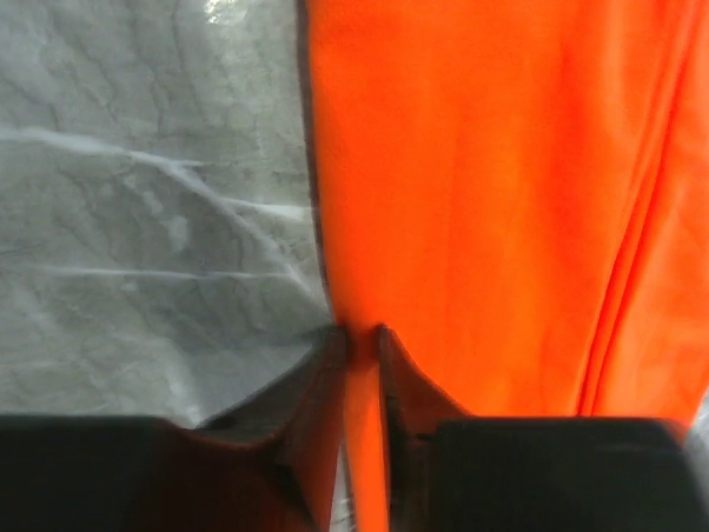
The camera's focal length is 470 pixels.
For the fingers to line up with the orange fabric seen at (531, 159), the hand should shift two inches right.
